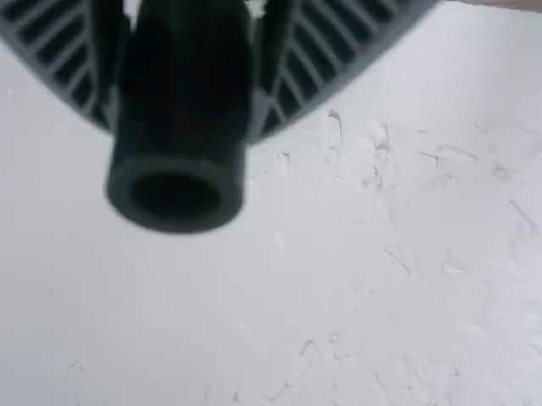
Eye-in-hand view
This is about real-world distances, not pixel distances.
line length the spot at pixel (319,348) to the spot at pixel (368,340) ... 3.4 centimetres
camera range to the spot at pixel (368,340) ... 26.1 centimetres
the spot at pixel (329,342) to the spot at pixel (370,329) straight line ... 3.0 centimetres
